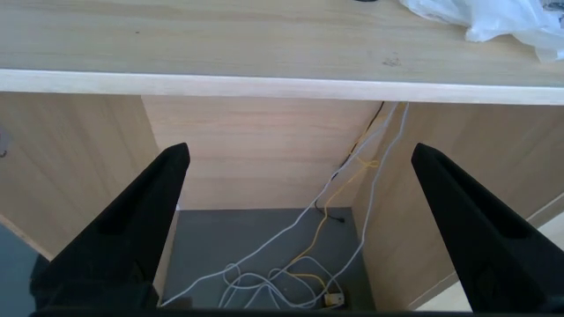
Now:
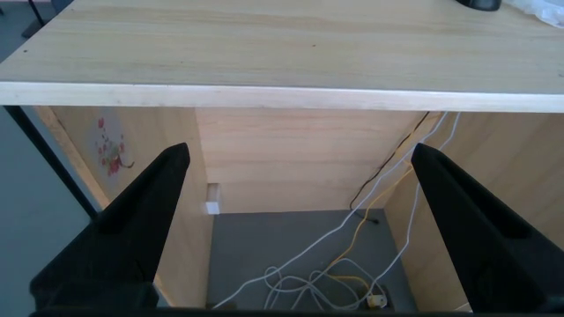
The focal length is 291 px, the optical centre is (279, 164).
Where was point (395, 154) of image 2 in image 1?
[352, 152]
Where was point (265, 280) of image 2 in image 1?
[223, 276]
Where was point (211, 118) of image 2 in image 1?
[159, 113]
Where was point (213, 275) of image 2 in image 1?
[171, 270]
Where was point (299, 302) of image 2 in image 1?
[254, 299]
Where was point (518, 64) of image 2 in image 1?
[353, 52]
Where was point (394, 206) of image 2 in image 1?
[360, 204]
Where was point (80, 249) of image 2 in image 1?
on the gripper
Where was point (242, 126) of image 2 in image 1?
[193, 122]
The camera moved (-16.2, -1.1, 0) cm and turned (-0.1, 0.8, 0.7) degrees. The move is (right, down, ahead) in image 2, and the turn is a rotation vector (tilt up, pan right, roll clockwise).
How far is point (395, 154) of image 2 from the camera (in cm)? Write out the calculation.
In image 1: (352, 152)
Lens distortion: small
Without the rotation = (352, 152) rotated by (0.1, -0.8, -0.7) degrees = (348, 151)
Parallax in x = 348 − 395 = -47 px
Pixels from centre = 348 − 279 = 69 px
Depth = (focal length × move right − pixels from centre × move ahead) / parallax = (291 × (-16.2) − 69 × 0) / (-47) = (-4714.2 − 0) / (-47) = -4714.2 / (-47) = 100.3 cm
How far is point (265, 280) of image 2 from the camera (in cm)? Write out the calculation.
In image 1: (223, 276)
Lens distortion: small
Without the rotation = (223, 276) rotated by (0.1, -0.8, -0.7) degrees = (220, 276)
Parallax in x = 220 − 265 = -45 px
Pixels from centre = 220 − 279 = -59 px
Depth = (focal length × move right − pixels from centre × move ahead) / parallax = (291 × (-16.2) − (-59) × 0) / (-45) = (-4714.2 − 0) / (-45) = -4714.2 / (-45) = 104.8 cm
